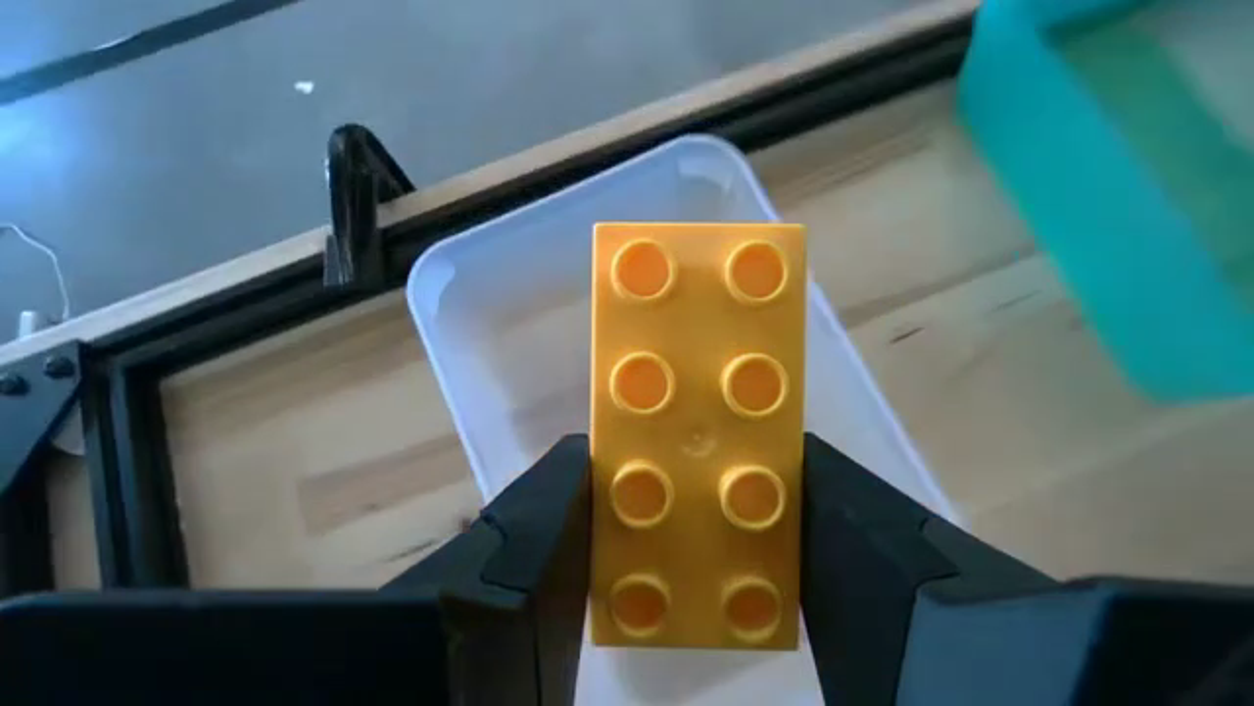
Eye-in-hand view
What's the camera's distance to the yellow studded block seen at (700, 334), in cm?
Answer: I'd estimate 9.0 centimetres.
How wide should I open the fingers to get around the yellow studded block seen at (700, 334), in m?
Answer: 0.030 metres wide.
